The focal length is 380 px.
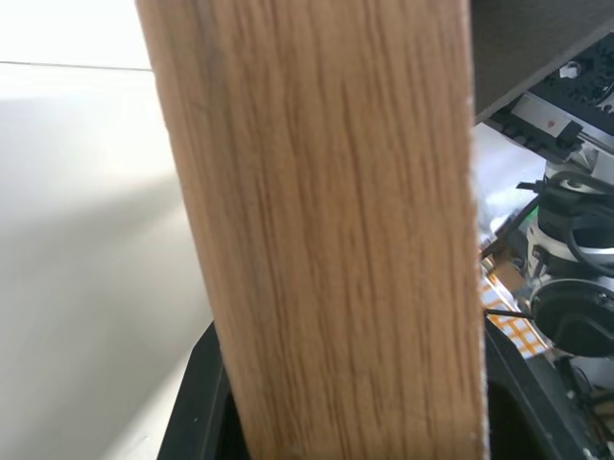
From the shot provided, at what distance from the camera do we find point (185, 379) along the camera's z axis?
68 mm

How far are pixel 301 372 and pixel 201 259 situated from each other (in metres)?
0.023

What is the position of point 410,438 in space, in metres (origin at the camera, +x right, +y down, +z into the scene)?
(0.016, 0.032, 0.058)

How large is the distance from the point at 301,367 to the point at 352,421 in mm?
12

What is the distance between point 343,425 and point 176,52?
0.199 ft

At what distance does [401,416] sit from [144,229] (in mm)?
209

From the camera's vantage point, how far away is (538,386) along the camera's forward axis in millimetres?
66

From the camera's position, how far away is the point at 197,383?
67 millimetres

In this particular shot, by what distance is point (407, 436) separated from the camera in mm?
58

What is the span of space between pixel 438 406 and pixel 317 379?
19 mm

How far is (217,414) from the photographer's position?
0.061 meters

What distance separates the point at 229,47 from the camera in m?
0.051

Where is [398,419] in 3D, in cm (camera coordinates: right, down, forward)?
(1.4, 2.9, 5.7)

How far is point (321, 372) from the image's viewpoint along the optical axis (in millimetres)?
57

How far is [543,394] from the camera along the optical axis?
65 mm

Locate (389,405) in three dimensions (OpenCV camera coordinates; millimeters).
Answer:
(13, 27, 57)

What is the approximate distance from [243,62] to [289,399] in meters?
0.050

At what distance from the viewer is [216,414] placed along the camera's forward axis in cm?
6.1
